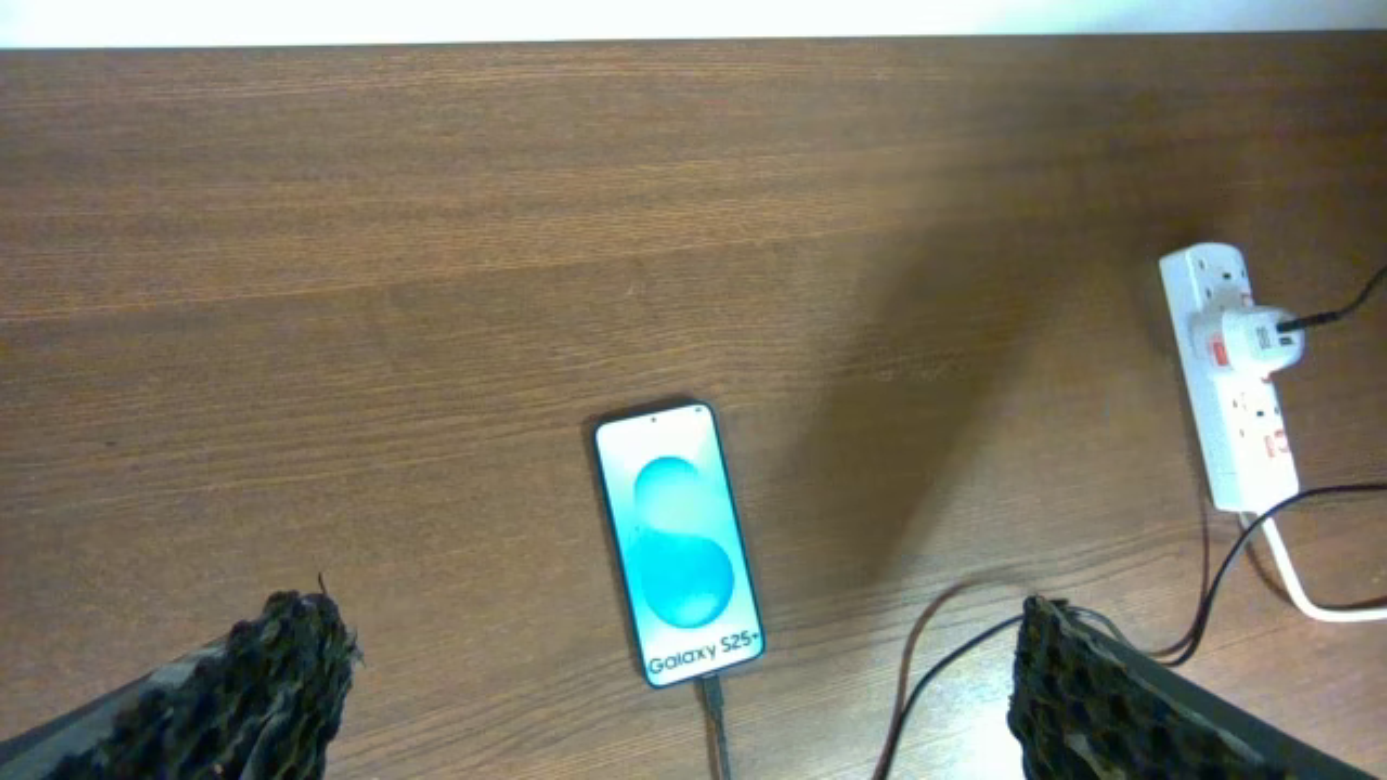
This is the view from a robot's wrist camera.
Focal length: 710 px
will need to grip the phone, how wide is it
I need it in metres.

0.073 meters.

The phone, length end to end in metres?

0.157 meters.

